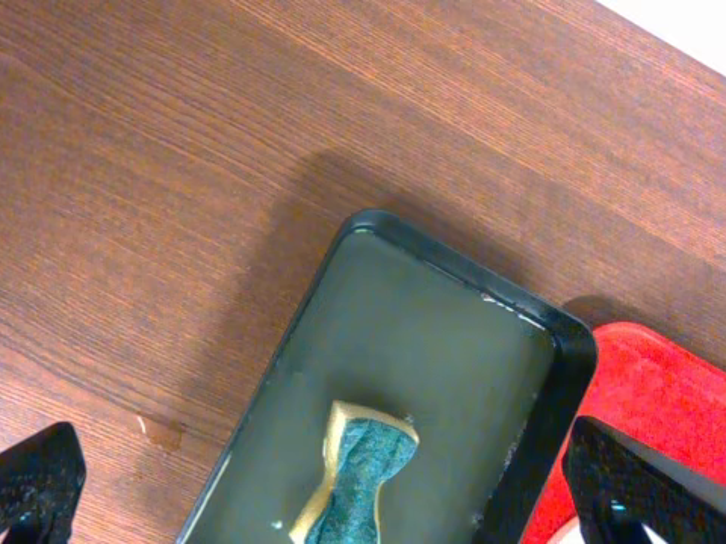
I need to move sideways to line up with the red tray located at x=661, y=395, and the move is 24.7 cm to the right.
The remaining forward travel before the fingers are even with the red tray is 21.4 cm.
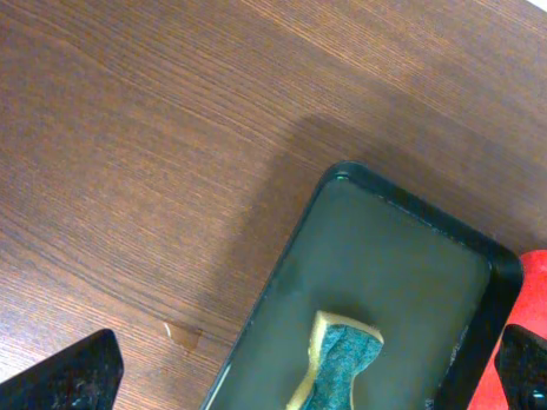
I need to move sideways to line up with the dark green tray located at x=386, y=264, and the move is 6.4 cm to the right.
The remaining forward travel before the fingers are even with the dark green tray is 20.9 cm.
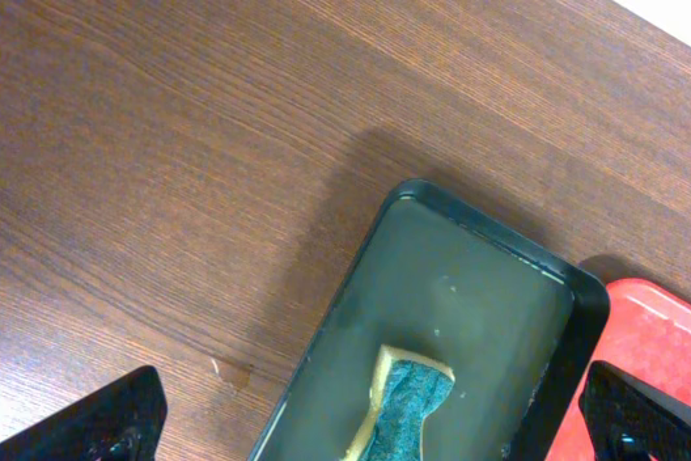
I need to move sideways to line up with the red tray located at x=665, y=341, and the move is 24.7 cm to the right.
The remaining forward travel before the fingers are even with the red tray is 21.4 cm.
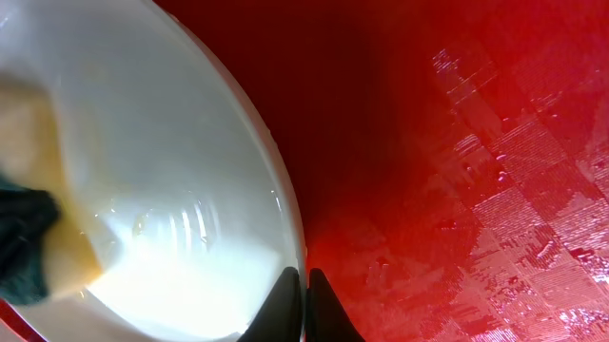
I need to move sideways to line up with the white plate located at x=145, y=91, and the move is 5.4 cm to the left.
The remaining forward travel before the fingers are even with the white plate is 3.6 cm.
